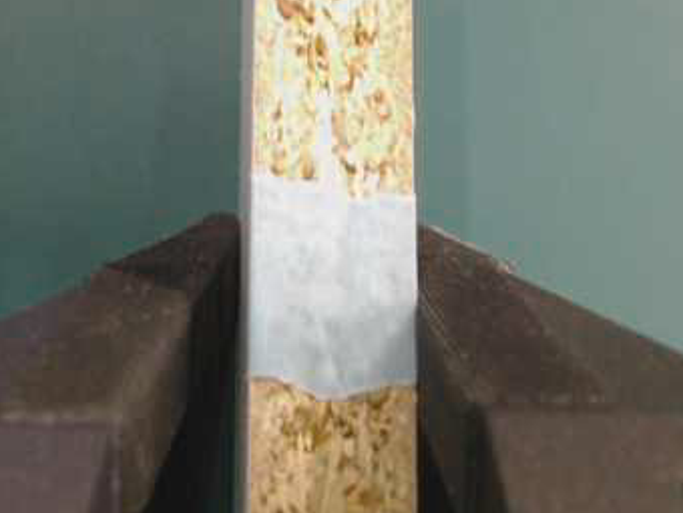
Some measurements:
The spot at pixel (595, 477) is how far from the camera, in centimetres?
7.3 centimetres.
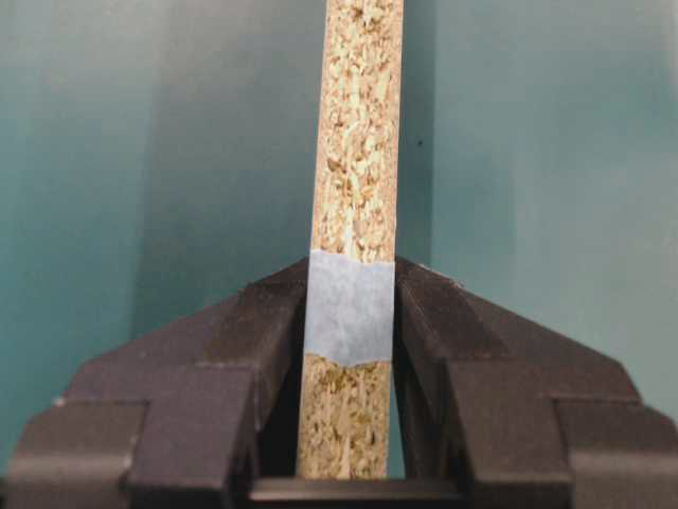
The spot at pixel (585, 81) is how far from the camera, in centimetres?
17.4 centimetres.
